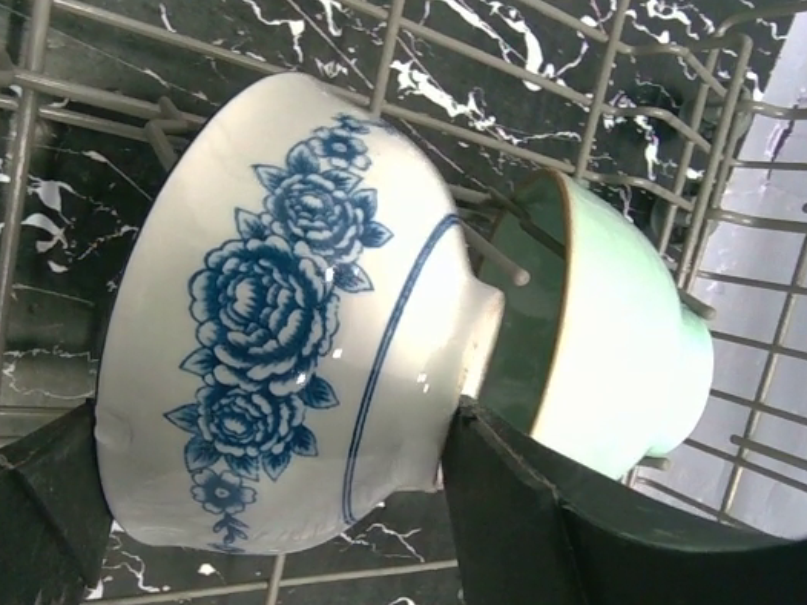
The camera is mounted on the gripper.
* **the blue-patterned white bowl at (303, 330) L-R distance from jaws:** right 0.6 cm
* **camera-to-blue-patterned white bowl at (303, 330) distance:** 11.5 cm
